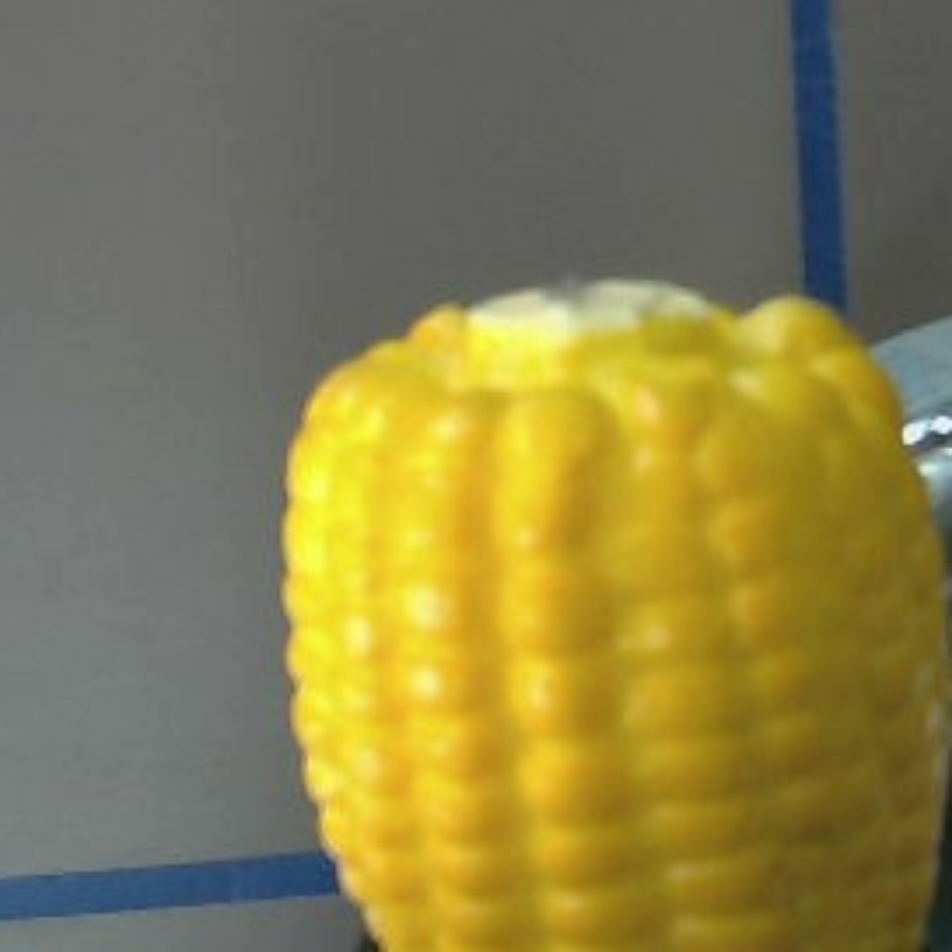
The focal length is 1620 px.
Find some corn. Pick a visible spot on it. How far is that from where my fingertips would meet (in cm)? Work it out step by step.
Where the fingertips would meet: pixel (617, 922), depth ≈ 16.0 cm
Corn: pixel (617, 617), depth ≈ 11.0 cm
Forward = object depth − fingertip depth = 11.0 − 16.0 = -5.0 cm
Right of the fingertips ≈ -0.4 cm
Down from the fingertips ≈ -3.9 cm
Total distance = √(forward² + right² + down²) = √((-5.0)² + (-0.4)² + (-3.9)²) = 6.4 cm
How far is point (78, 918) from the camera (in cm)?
38.0
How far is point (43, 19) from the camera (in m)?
0.38
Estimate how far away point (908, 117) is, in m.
0.38
